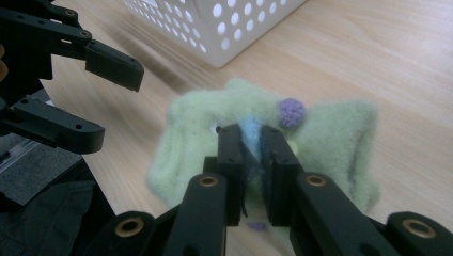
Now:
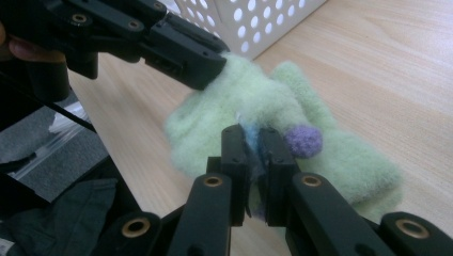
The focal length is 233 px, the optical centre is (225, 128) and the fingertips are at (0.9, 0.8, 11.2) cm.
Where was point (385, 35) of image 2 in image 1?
[365, 35]
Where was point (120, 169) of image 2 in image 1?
[93, 172]
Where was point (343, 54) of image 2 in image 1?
[324, 54]
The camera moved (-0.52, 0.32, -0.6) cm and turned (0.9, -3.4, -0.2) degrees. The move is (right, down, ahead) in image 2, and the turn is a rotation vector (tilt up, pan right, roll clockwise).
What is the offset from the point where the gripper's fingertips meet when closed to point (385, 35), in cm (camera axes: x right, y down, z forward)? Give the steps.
Match in image 1: (365, 35)
Lens distortion: small
Corrected for the turn = (365, 35) rotated by (-0.9, 3.4, 0.2) degrees = (384, 36)
Shift in x = 384 - 385 = -1 px, too small to triangulate
Depth ~ 19.8 cm
Right of the camera ~ 13.8 cm
Down from the camera ~ -8.0 cm
From the fingertips = (right, down, depth) - fingertips = (13.8, -8.0, 19.8) - (0.9, 0.8, 11.2) = (12.9, -8.8, 8.6) cm
Between the fingers? no
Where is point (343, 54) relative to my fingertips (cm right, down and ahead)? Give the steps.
Match in image 1: (324, 54)
Lens distortion: small
Corrected for the turn = (324, 54) rotated by (-0.9, 3.4, 0.2) degrees = (340, 56)
Shift in x = 340 - 343 = -3 px, too small to triangulate
Depth ~ 20.0 cm
Right of the camera = (x - centre x) * depth / focal length = (343 - 225) * 20.0 / 233 = 10.1 cm
Down from the camera = (y - centre y) * depth / focal length = (54 - 128) * 20.0 / 233 = -6.4 cm
From the fingertips = (right, down, depth) - fingertips = (10.1, -6.4, 20.0) - (0.9, 0.8, 11.2) = (9.2, -7.2, 8.8) cm
Between the fingers? no
